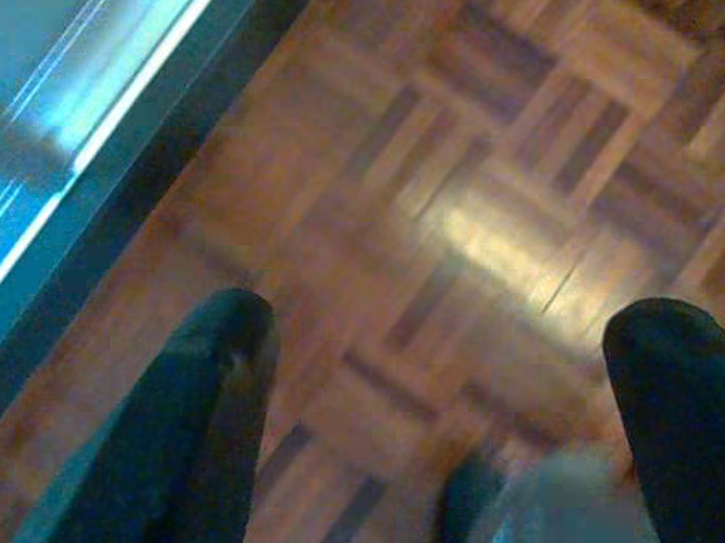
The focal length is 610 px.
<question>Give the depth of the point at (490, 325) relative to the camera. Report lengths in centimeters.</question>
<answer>Close to 65.5 centimeters.</answer>
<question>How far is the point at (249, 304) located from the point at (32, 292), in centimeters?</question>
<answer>Roughly 56.9 centimeters in a straight line.</answer>
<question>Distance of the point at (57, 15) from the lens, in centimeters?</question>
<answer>I'd estimate 54.0 centimeters.</answer>
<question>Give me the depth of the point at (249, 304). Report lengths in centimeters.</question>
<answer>That's 10.7 centimeters.</answer>
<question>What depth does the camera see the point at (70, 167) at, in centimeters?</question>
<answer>The point at (70, 167) sits about 59.0 centimeters away.</answer>
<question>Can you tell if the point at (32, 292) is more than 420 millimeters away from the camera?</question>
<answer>Yes</answer>
